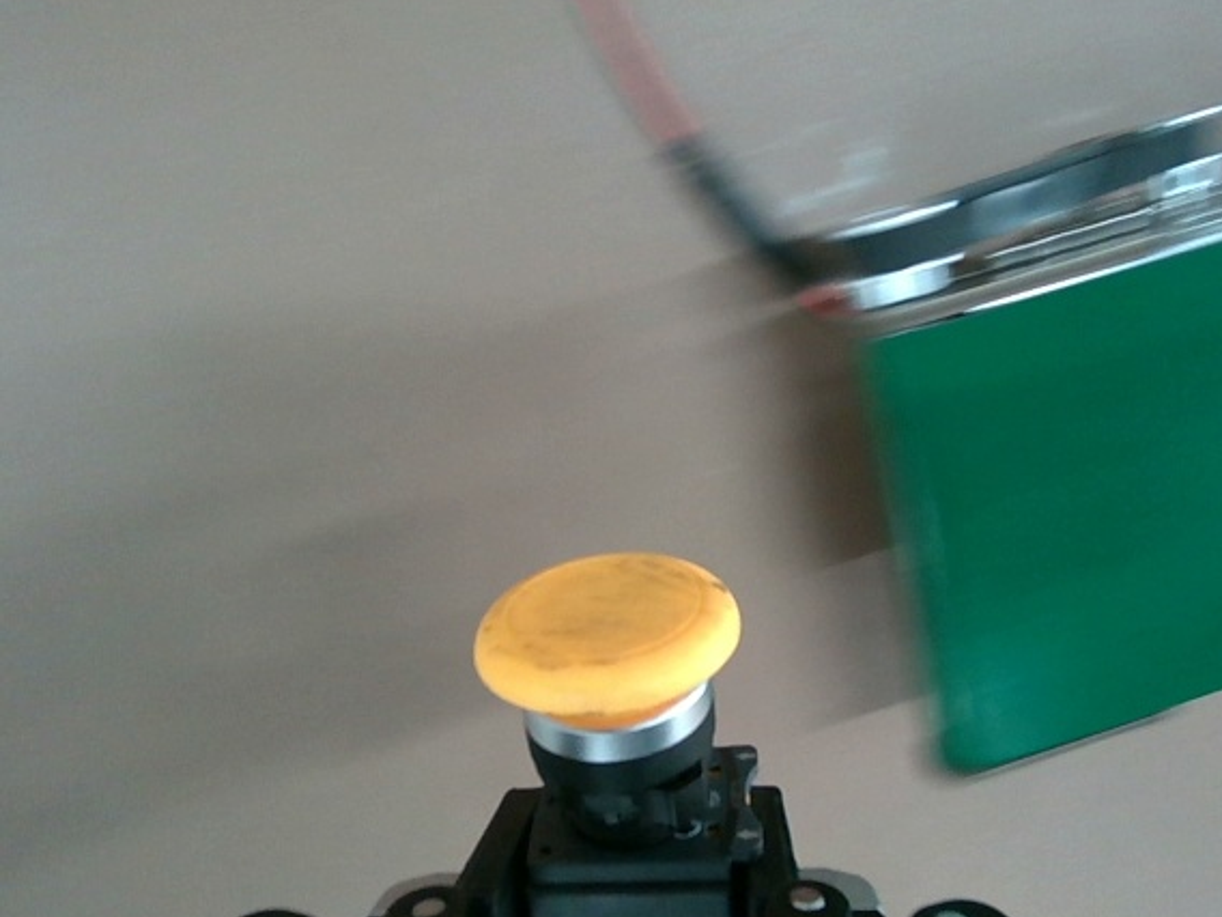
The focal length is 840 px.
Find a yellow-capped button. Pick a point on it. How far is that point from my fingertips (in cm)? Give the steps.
Where the fingertips would meet: pixel (642, 835), depth: about 16.4 cm
Yellow-capped button: pixel (599, 640), depth: about 12.4 cm
Forward = object depth - fingertip depth = 12.4 - 16.4 = -4.0 cm
Right of the fingertips: about -0.4 cm
Down from the fingertips: about -4.4 cm
Total distance = sqrt(forward^2 + right^2 + down^2) = sqrt((-4.0)^2 + (-0.4)^2 + (-4.4)^2) = 6.0 cm
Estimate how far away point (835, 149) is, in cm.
25.5
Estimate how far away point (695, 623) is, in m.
0.127
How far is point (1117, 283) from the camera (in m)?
0.213
